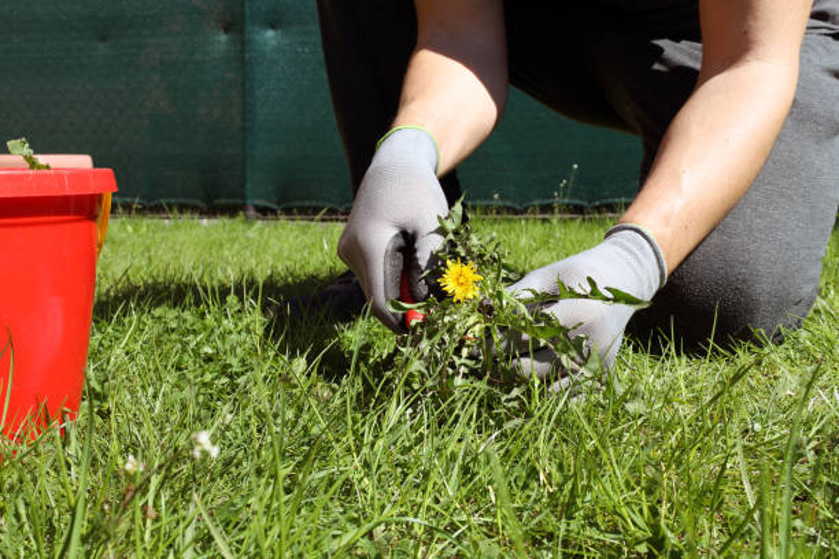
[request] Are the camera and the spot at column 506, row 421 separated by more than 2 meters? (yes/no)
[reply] No.
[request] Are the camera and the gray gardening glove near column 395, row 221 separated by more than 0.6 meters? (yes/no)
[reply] Yes.
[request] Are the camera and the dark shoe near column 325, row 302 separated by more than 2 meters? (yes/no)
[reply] No.
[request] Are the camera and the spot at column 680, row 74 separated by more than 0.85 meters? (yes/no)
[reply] Yes.
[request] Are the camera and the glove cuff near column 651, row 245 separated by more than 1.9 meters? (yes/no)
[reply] No.
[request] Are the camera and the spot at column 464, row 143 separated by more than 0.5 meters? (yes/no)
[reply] Yes.
